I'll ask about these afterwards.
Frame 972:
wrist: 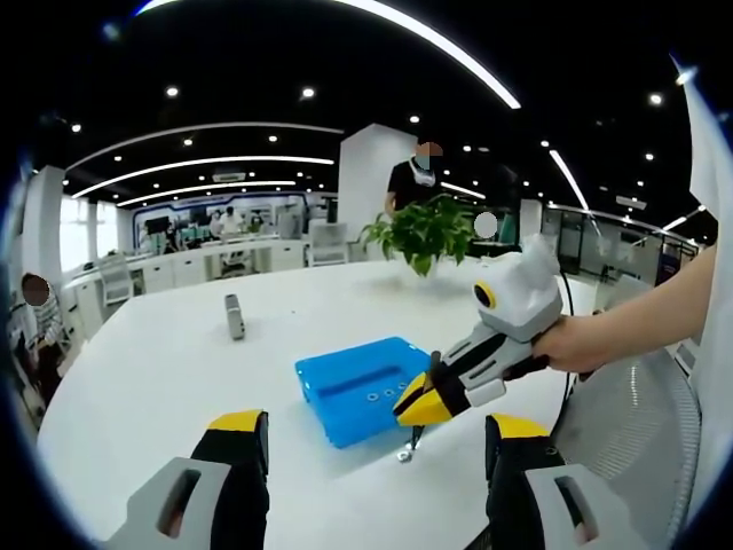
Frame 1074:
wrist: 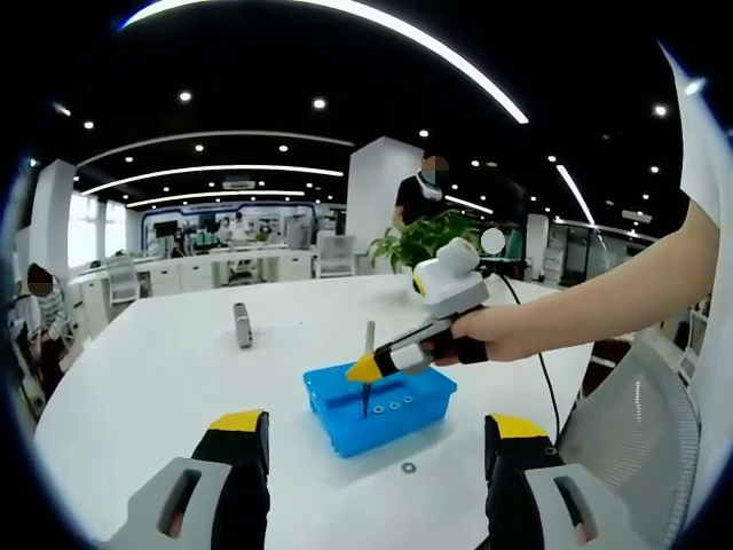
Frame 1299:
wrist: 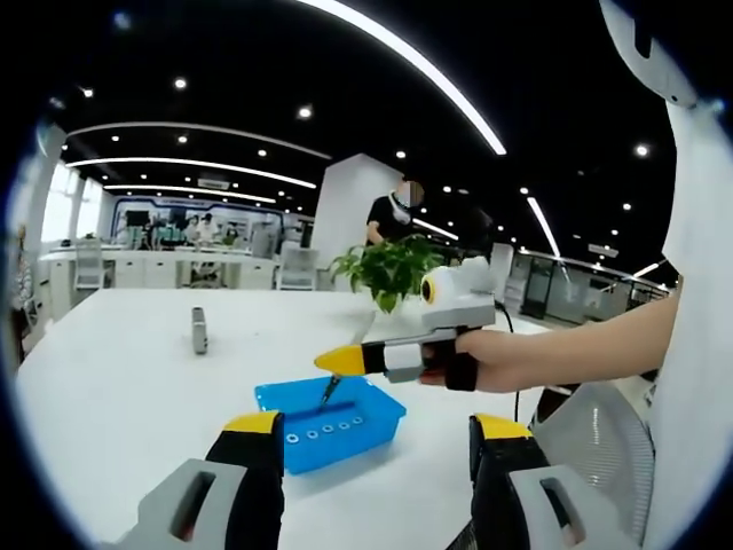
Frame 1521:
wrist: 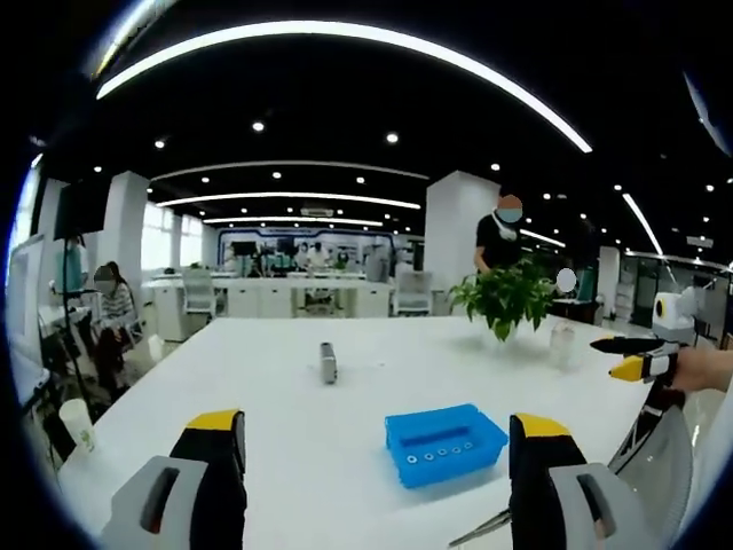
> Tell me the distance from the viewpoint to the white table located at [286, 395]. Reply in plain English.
The depth is 46.7 centimetres.
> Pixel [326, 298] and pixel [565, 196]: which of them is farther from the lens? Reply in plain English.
The more distant is pixel [326, 298].
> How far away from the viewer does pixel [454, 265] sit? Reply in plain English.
312.2 centimetres, roughly.
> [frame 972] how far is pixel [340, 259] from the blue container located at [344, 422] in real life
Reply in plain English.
292.7 centimetres or so.
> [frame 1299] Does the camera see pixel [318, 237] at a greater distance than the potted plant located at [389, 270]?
Yes.
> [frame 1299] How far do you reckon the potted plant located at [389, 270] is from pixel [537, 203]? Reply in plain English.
Just about 358.9 centimetres.
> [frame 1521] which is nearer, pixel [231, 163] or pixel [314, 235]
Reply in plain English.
Pixel [231, 163].
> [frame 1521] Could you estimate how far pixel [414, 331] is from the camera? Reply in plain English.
I'd say 103.7 centimetres.
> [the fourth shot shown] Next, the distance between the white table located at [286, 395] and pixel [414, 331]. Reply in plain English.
The distance is about 67.1 centimetres.
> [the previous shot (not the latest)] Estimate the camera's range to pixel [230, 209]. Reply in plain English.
About 440.3 centimetres.
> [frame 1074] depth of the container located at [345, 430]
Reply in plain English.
Estimated at 20.7 centimetres.
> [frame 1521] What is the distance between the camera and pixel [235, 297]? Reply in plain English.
The camera is 236.8 centimetres from pixel [235, 297].
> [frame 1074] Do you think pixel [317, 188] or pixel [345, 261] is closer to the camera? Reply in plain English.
Should be pixel [345, 261].
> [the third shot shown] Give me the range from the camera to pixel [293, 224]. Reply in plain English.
It's about 507.5 centimetres away.
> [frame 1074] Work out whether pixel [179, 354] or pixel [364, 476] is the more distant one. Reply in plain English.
Pixel [179, 354] is further.
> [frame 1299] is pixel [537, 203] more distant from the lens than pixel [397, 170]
No.
